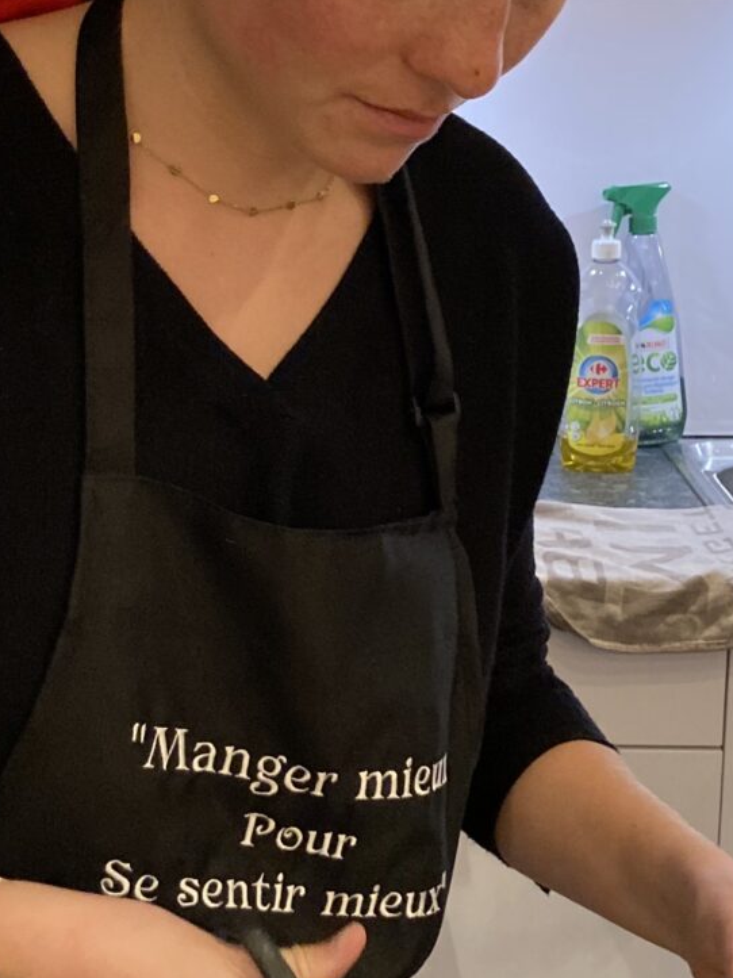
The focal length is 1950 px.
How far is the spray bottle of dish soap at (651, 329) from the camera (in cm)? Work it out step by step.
Endpoints: (636, 183), (657, 443)
Physical size ≈ 31.6 cm
Size in pixels = √((657 − 636)² + (443 − 183)²) = 261 px
Distance = focal length × physical size / size in pixels = 1950 × 31.6 / 261 = 236.1 cm
